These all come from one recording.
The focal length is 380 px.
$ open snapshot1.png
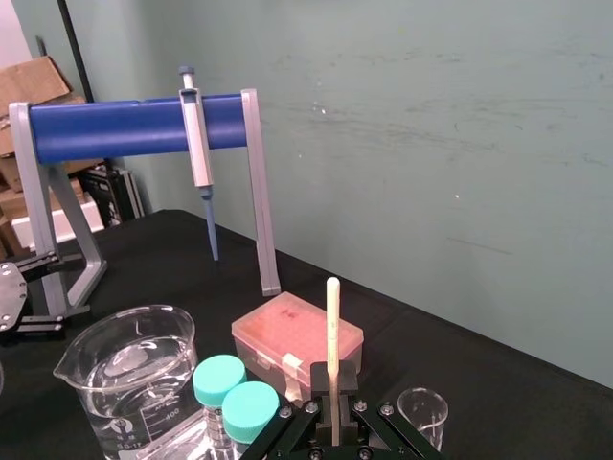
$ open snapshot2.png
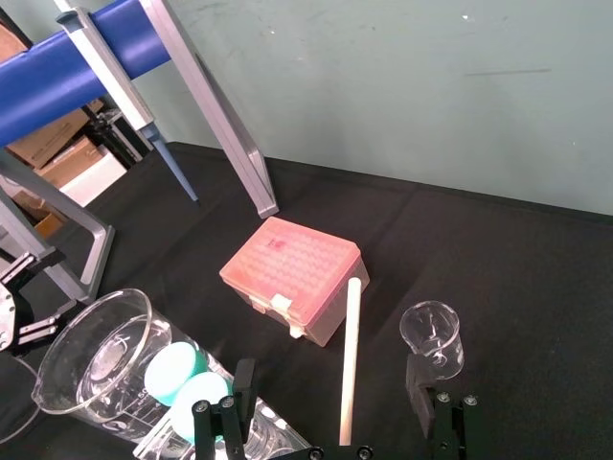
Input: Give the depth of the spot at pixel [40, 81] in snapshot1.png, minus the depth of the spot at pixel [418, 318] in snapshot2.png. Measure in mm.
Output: 1225mm
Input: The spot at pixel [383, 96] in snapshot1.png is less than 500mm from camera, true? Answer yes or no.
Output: no
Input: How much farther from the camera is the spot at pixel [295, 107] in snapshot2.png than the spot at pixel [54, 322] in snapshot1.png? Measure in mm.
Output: 567mm
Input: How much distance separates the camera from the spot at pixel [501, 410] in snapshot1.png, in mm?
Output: about 351mm
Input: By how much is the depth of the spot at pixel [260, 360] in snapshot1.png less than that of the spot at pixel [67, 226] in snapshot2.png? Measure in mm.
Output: 350mm
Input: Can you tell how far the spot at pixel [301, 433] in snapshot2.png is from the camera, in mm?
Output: about 289mm
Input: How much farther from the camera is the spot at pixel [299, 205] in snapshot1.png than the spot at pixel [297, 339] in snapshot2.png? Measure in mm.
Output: 651mm
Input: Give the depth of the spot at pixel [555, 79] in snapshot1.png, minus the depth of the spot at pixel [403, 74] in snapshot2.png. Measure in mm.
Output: -128mm
